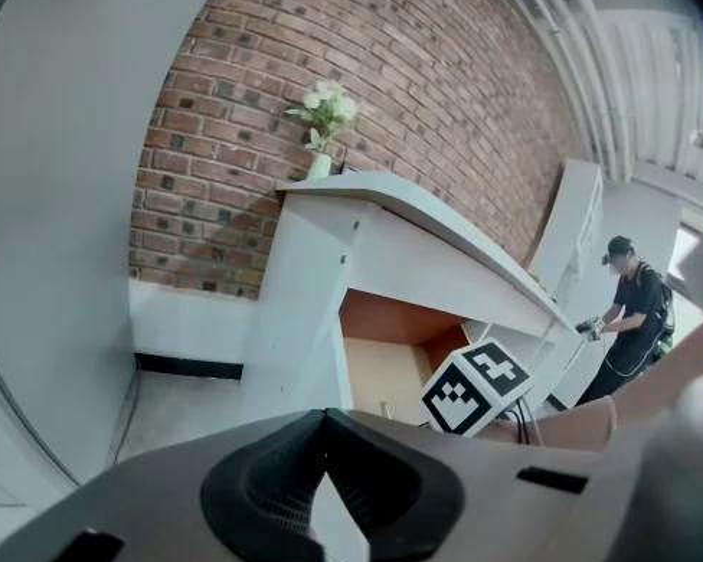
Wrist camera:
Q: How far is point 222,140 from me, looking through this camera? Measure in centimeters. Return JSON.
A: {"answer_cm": 49.4}
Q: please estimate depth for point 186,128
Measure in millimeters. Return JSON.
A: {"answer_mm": 436}
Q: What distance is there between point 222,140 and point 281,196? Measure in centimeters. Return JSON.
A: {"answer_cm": 23.5}
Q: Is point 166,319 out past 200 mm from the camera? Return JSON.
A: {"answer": true}
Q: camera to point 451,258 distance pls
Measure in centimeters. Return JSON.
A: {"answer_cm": 23.9}
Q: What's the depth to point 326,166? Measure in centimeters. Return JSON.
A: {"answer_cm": 58.4}
